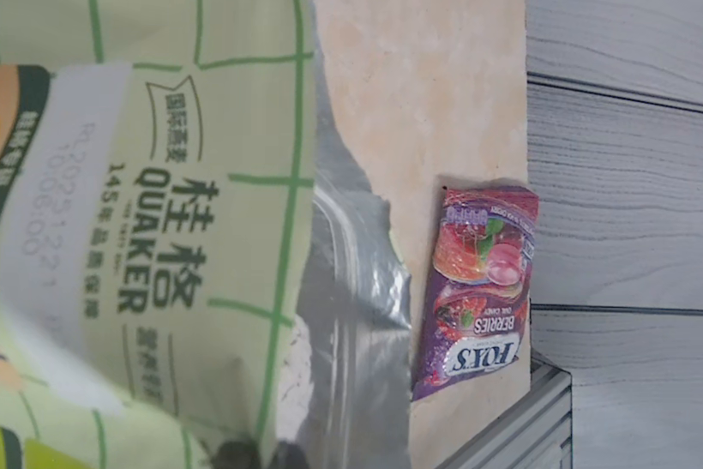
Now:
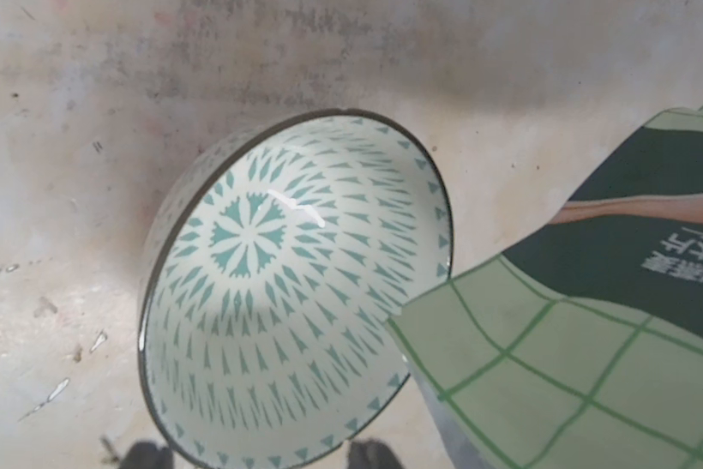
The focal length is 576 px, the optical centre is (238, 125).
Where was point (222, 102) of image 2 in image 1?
out of view
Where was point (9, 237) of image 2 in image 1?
out of view
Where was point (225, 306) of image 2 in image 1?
out of view
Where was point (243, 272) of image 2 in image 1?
out of view
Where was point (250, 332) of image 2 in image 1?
out of view
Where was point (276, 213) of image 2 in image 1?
out of view
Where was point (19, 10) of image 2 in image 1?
out of view
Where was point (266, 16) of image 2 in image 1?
out of view
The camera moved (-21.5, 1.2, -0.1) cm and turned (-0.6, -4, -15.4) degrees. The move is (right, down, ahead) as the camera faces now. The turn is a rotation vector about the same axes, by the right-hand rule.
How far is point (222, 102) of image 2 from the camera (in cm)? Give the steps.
Same point in image 1: out of view, so can't triangulate
Depth by eye ≈ 21.5 cm
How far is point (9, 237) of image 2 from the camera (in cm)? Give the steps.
Same point in image 1: out of view, so can't triangulate
Depth by eye ≈ 19.0 cm
